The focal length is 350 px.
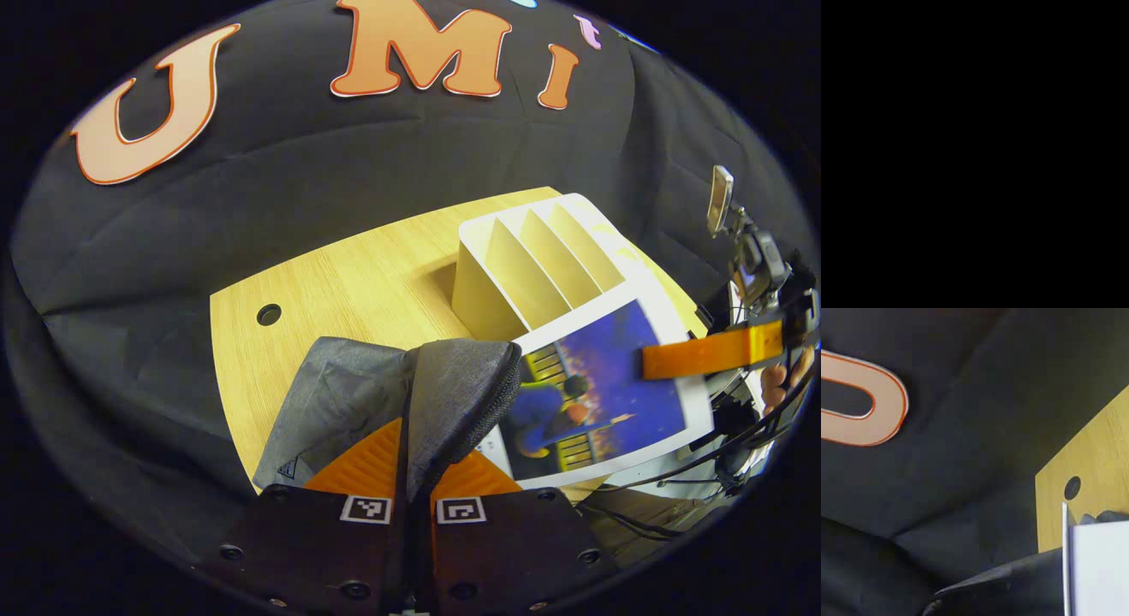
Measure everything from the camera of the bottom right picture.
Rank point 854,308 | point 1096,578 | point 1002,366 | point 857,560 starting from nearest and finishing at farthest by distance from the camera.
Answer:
point 1096,578 < point 854,308 < point 1002,366 < point 857,560

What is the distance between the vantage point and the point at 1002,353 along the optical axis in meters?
0.585

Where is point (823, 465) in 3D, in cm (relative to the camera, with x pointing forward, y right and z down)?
(84.0, -41.1, -0.3)

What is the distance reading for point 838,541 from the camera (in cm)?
97.4

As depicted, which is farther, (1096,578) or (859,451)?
(859,451)

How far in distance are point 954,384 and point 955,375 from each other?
0.95 inches

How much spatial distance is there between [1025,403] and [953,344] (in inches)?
8.42

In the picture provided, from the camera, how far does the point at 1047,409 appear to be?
701mm

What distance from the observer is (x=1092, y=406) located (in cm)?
68.7

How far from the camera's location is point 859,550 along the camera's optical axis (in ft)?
3.268

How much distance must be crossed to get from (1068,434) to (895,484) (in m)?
0.476

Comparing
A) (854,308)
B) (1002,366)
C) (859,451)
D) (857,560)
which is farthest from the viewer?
(857,560)

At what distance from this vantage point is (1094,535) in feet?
0.432

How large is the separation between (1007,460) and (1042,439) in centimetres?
11.2

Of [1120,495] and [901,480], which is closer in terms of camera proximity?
[1120,495]

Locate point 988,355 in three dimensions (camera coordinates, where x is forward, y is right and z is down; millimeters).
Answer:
(588, 11, -214)

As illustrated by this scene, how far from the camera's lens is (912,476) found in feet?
2.897

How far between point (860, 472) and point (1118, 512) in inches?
25.52

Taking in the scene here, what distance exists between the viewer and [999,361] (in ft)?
1.962

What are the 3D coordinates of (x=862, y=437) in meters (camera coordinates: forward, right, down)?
(0.760, -0.266, -0.069)

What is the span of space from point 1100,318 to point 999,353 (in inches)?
7.34

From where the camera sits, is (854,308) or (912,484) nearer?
(854,308)

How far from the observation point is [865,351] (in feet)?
1.875
